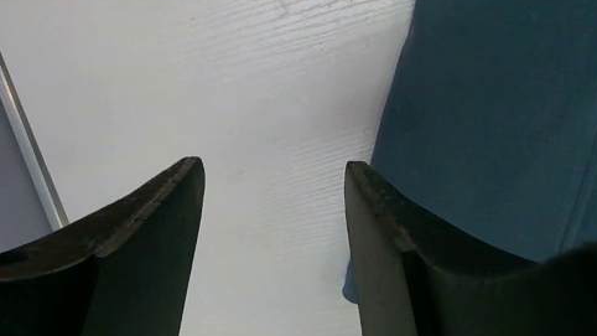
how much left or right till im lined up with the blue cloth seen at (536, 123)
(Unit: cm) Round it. right 14 cm
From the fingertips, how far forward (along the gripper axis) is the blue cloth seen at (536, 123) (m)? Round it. 0.09 m
